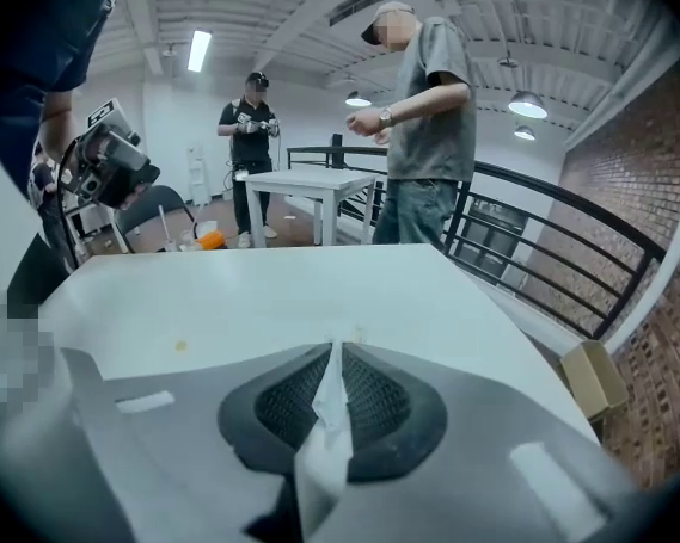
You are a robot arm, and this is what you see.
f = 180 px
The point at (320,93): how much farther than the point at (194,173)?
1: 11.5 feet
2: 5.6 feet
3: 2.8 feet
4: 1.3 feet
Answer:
4
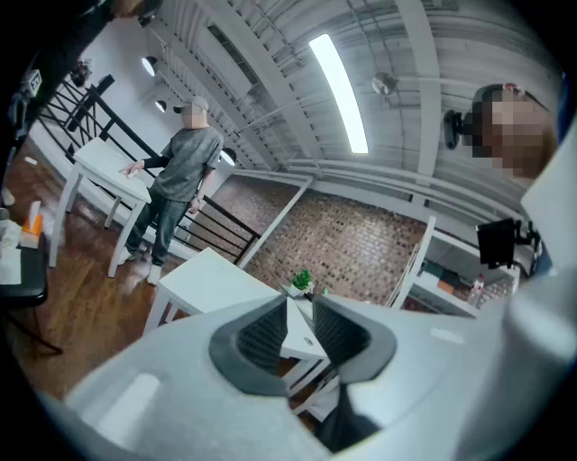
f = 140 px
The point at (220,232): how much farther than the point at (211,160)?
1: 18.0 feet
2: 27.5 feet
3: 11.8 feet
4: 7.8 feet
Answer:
4
